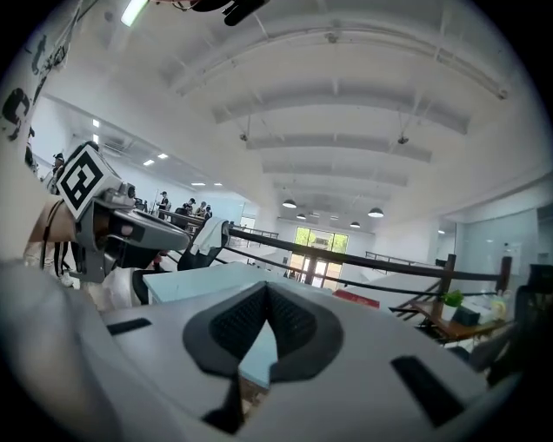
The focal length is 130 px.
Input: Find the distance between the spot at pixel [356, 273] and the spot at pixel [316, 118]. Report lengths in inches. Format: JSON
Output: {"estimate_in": 258.3}
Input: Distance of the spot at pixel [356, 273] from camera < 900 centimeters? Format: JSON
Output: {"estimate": true}
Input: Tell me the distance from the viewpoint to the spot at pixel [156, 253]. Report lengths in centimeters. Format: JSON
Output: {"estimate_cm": 12.8}
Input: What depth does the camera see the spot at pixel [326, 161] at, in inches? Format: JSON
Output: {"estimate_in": 171.0}
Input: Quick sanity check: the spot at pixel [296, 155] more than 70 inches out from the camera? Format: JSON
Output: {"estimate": true}
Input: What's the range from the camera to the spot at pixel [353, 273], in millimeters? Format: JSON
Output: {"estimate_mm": 5723}
